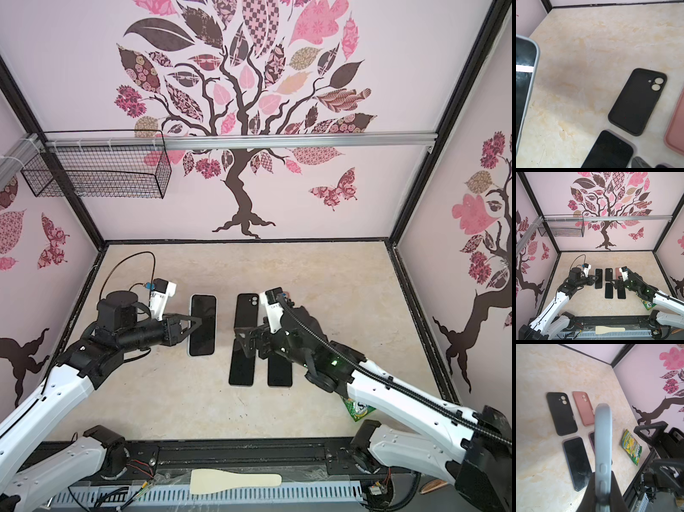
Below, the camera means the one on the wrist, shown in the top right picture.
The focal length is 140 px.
- Please estimate how far the spot at (581, 12) lies from the spot at (670, 14). (in centimeters)
- 33.3 cm.
- Is the spot at (565, 3) more in the foreground than the spot at (670, 14)?
- Nope.
- What's the range from the camera to the spot at (581, 12), in centimeters?
- 61.3 cm.
